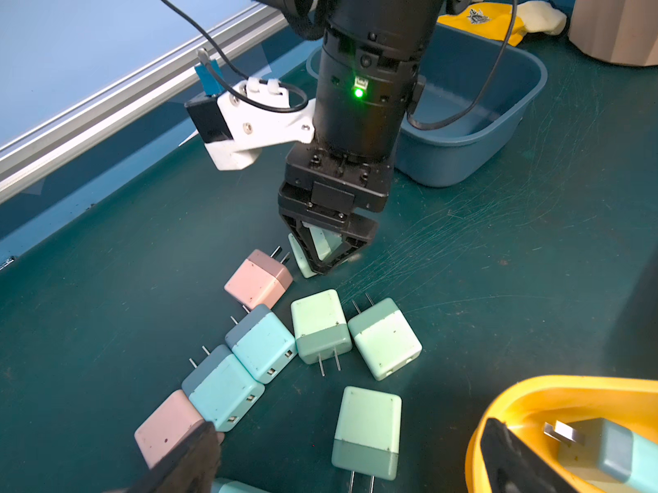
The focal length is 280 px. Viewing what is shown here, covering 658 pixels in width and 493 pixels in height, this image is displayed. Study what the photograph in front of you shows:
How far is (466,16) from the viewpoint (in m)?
0.373

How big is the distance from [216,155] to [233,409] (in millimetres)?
159

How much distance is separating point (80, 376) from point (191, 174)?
0.223 meters

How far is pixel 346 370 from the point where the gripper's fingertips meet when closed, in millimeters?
121

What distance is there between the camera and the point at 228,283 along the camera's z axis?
0.781 ft

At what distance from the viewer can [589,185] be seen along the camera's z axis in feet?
0.824

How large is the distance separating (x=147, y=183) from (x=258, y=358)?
28.5cm

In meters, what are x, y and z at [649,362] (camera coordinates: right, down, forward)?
(0.225, 0.076, 0.171)

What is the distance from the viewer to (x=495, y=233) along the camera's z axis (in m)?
0.244

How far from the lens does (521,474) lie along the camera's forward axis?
6.2 centimetres

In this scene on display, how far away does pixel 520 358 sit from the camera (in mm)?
189

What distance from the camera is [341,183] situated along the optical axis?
0.525 feet

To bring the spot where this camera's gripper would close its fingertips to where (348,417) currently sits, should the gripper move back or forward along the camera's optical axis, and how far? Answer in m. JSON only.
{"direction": "forward", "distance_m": 0.078}

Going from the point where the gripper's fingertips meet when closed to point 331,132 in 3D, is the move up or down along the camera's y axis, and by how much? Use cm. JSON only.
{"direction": "up", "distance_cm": 11.6}

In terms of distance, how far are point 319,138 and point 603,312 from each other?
24.3cm

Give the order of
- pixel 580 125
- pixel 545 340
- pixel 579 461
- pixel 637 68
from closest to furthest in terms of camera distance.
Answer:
pixel 579 461, pixel 545 340, pixel 580 125, pixel 637 68

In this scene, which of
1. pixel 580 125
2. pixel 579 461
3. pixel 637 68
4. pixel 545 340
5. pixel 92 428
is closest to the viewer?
pixel 579 461

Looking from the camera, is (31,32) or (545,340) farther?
(31,32)

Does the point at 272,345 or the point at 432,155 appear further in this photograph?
the point at 432,155

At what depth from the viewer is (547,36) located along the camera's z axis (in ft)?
1.248

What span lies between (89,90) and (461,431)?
0.484 meters

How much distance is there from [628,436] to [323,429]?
0.174 meters

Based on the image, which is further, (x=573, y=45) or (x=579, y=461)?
(x=573, y=45)

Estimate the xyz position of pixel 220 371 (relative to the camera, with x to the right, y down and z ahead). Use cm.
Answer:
(-7.7, 8.4, 20.1)

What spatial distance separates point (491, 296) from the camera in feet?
0.707

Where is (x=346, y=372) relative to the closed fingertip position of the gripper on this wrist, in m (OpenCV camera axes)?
(0.006, 0.035, 0.115)

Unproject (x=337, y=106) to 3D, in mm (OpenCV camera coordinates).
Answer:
(5, -69, 151)
